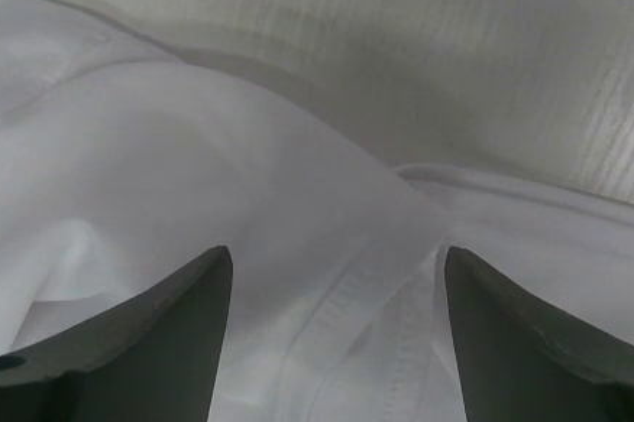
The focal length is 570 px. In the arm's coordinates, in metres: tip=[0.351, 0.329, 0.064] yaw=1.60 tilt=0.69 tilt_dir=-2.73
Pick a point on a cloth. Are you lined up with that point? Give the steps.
Cloth: at (58, 164)
Going straight down, the gripper lands at: (380, 214)
Offset right in the image ≈ -0.133 m
Offset up in the image ≈ 0.012 m
Image right, in the arm's axes = (cos(yaw), sin(yaw)) = (cos(1.60), sin(1.60)) = (-0.029, 1.000)
Image up, in the arm's axes = (-sin(yaw), cos(yaw)) = (-1.000, -0.029)
Move = offset right · image right + offset up · image up = -0.133 · (-0.029, 1.000) + 0.012 · (-1.000, -0.029) = (-0.008, -0.133) m
Target = tip + move = (0.351, 0.329) + (-0.008, -0.133) = (0.343, 0.196) m
Length of the move = √((-0.008)² + (-0.133)²) = 0.133 m
Lined up (within 0.02 m)? 0.133 ≥ 0.02, so no
